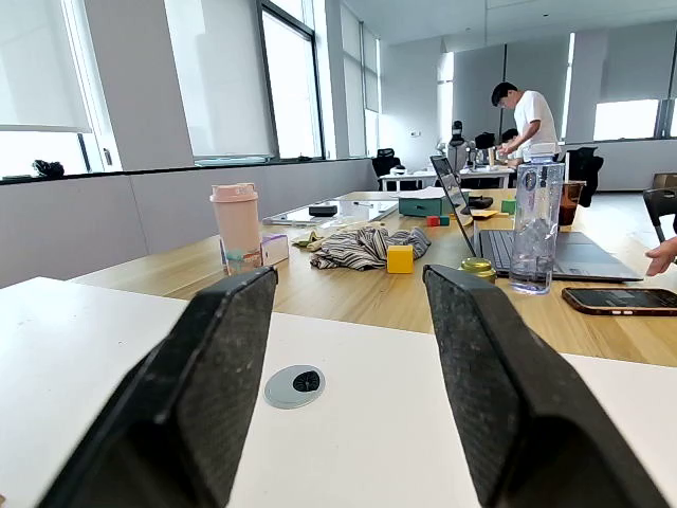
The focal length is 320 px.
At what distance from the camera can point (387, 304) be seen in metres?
0.503

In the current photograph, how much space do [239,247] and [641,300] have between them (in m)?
0.647

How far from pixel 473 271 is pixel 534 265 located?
0.096 metres

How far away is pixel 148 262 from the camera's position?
0.818 m

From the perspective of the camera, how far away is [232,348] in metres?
0.069

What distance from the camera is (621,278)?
20.86 inches

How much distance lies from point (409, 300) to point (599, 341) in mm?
240

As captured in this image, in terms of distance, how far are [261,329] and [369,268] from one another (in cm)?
58.3

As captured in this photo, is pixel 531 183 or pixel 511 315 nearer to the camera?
pixel 511 315

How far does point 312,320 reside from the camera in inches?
17.42

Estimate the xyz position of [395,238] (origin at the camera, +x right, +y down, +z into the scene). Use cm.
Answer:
(12.8, -6.8, 80.1)

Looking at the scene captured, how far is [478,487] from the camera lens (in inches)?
2.70

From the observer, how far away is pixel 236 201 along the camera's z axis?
0.596 m

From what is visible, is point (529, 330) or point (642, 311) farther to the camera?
point (642, 311)

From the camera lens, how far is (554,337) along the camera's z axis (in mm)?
388

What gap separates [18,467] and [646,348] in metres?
0.608

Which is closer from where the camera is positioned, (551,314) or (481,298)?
(481,298)

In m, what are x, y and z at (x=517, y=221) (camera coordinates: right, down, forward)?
(0.262, -0.066, 0.487)

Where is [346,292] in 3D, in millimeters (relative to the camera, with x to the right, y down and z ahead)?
(4, 47, 557)

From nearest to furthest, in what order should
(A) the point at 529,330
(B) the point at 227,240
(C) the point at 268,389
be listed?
1. (A) the point at 529,330
2. (C) the point at 268,389
3. (B) the point at 227,240

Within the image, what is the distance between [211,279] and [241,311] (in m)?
0.644

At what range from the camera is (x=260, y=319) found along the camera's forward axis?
3.48 inches

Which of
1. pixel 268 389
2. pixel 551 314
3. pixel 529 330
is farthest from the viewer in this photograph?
pixel 551 314
